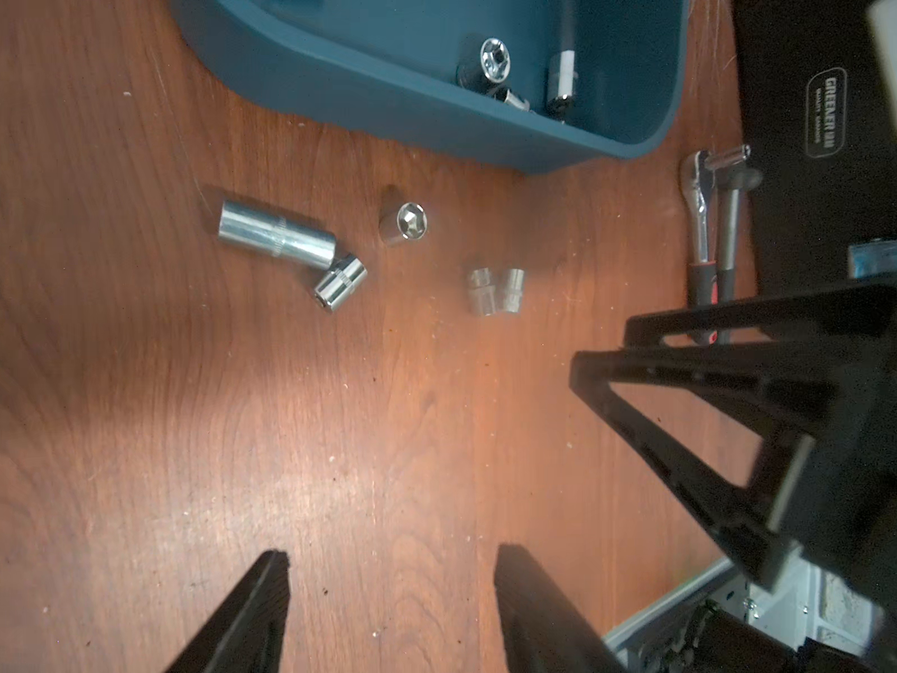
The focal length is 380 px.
Can you say whether moving the gripper left would take it toward the short socket near x=346, y=274?
Yes.
In which horizontal direction in the image should the gripper be moved to line up with the small socket near x=480, y=281?
Right.
